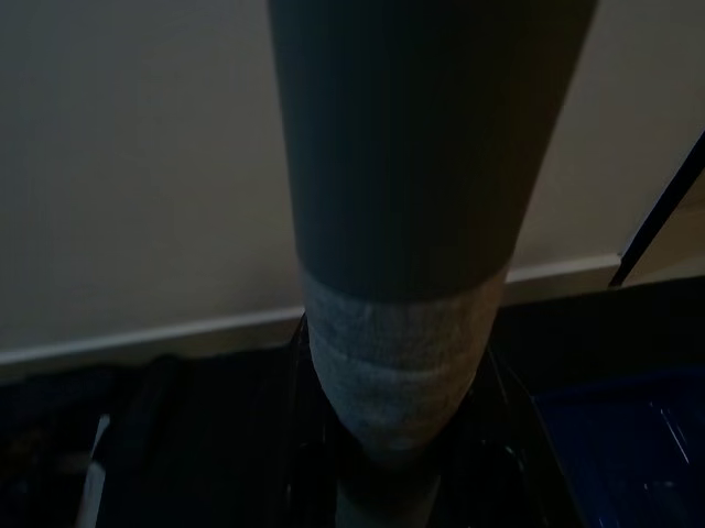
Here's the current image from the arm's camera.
(1) In three-dimensional space, how far apart are point column 655, row 189 and point column 198, row 323? Measure in millimeters. Roughly is fine.
Solution: 757
(2) How far is point column 538, row 270 from where the picture was taken? Measure in millimeters. Roughly is fine.
Solution: 768
(3) What distance separates point column 198, row 323 from the camera? Measure in millimeters. Roughly is fine.
Solution: 783
(4) What's the distance between point column 199, row 337 and point column 353, row 218? Measure in millimeters. Roughly is fine.
Solution: 798
(5) Point column 353, row 218 vs point column 216, row 97: is the first one farther from the camera? Reply YES or NO.
Solution: NO
(6) From the camera, how far is point column 681, row 441? Measure in millimeters. Roughly is fine.
Solution: 663
